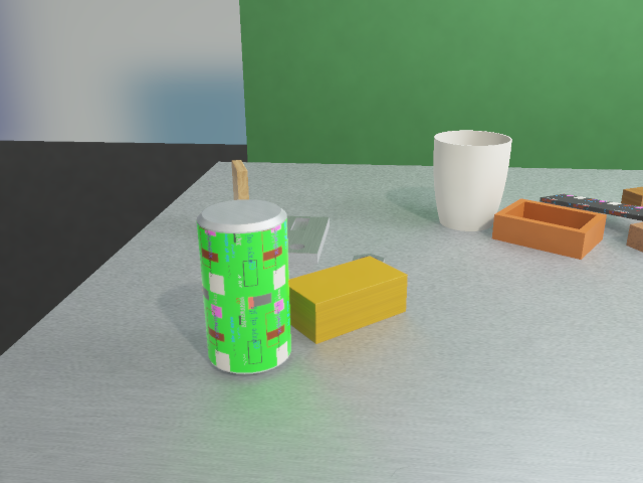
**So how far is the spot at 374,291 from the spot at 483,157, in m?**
0.267

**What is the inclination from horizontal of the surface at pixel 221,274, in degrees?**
90

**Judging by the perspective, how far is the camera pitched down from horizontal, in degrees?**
21

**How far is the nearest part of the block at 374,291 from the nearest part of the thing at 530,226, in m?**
0.208

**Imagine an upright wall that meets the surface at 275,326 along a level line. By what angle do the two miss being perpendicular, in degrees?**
90

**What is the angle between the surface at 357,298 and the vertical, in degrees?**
0

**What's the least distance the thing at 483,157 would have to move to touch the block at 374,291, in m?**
0.198

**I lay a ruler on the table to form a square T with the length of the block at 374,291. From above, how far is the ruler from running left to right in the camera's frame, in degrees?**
56

